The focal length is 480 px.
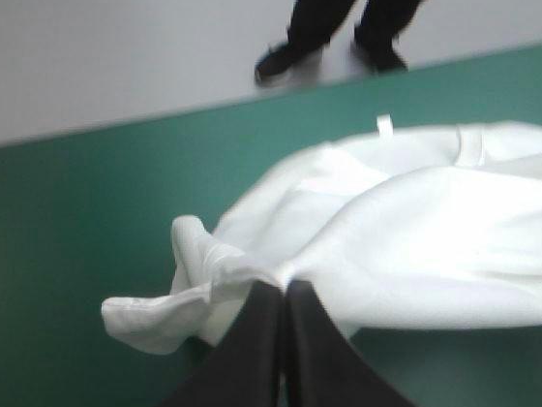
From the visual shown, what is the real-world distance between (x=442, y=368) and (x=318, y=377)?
365mm

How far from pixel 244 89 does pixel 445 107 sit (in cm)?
107.2

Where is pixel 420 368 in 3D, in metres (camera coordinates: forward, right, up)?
(0.398, 0.123, -0.135)

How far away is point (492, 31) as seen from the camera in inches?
66.06

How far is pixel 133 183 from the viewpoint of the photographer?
1.550 feet

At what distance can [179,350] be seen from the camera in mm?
397

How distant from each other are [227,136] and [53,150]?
175mm

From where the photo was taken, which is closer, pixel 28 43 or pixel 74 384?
pixel 74 384

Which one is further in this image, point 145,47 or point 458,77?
point 145,47

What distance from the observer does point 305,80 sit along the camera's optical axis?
159.1 cm

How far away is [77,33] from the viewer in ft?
5.239

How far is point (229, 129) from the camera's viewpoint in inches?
19.90

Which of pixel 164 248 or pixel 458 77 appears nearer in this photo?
pixel 164 248

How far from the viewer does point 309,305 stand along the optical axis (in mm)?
101

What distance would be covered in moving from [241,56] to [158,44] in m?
0.279

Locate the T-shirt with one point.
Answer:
[432, 241]

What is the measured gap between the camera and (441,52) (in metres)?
1.618

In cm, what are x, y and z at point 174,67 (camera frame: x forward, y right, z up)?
(155.4, -31.2, 44.3)
